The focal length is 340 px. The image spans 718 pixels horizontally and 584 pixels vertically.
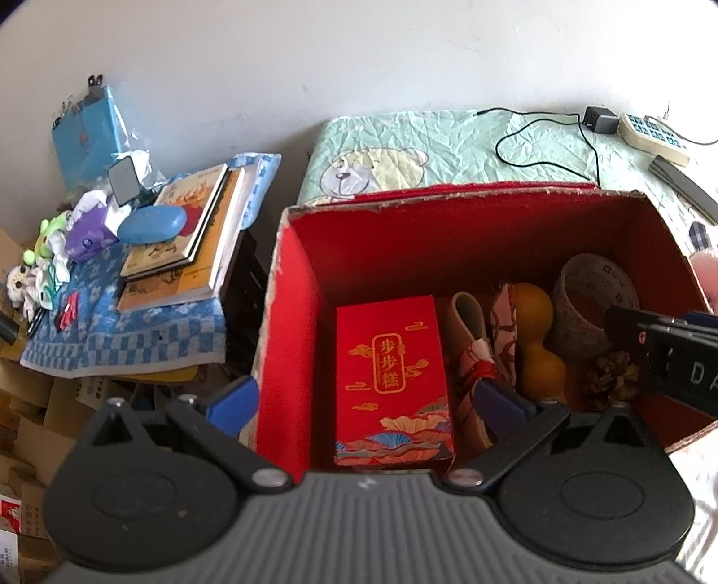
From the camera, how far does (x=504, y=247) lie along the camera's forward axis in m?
0.261

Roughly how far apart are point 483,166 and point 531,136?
0.140 m

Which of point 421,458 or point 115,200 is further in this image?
point 115,200

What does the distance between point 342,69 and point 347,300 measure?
429mm

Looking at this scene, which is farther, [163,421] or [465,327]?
[465,327]

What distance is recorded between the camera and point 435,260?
0.274m

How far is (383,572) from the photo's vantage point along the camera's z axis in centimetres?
3.7

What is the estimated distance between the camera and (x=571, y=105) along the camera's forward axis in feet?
1.581

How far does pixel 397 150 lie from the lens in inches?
18.67

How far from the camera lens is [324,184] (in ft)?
1.475

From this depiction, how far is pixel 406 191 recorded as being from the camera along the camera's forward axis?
224 mm

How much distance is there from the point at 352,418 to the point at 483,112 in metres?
0.532

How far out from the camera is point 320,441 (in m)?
0.240

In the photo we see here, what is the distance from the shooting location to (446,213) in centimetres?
23.0

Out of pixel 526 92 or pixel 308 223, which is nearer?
pixel 308 223

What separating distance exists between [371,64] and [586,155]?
0.392 metres

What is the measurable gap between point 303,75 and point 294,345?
508 millimetres

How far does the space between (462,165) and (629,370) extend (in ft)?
1.137

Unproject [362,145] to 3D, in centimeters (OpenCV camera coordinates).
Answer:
(-1.3, -24.4, 49.5)

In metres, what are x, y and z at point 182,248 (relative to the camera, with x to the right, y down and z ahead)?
(-0.247, -0.066, 0.388)

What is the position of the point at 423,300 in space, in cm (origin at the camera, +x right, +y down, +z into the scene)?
(4.3, 0.1, 27.0)

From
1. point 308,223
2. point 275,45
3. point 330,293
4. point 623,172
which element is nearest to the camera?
point 308,223

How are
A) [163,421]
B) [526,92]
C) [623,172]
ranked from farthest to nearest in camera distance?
[526,92]
[623,172]
[163,421]
